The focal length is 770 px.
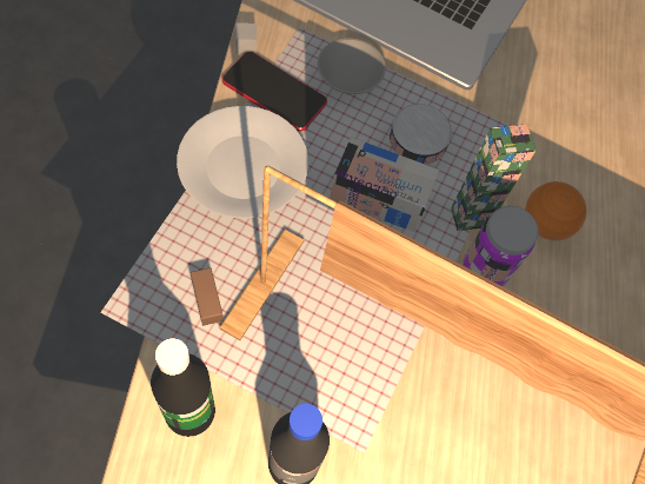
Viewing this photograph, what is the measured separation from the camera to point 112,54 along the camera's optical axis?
6.937 ft

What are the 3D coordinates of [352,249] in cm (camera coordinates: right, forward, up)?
(3.0, 76.1, -0.7)

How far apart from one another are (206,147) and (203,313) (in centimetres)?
25.1

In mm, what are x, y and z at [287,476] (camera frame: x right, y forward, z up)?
(-37, 814, -247)

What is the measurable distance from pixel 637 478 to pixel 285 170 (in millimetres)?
593

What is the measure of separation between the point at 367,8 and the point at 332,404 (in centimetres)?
62.0

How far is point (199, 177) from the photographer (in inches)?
41.18

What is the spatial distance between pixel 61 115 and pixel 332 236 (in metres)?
1.471

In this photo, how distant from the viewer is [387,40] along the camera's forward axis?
1172 millimetres

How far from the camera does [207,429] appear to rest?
3.002 feet

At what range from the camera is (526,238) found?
0.918 meters

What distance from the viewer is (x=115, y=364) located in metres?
1.752

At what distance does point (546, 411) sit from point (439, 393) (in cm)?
13.6

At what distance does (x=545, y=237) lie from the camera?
1.030 metres

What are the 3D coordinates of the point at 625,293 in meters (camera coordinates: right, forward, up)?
(0.410, 1.036, -0.070)

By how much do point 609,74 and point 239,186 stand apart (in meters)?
0.609

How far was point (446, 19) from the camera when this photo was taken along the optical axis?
120.0 centimetres

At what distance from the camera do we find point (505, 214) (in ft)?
3.049
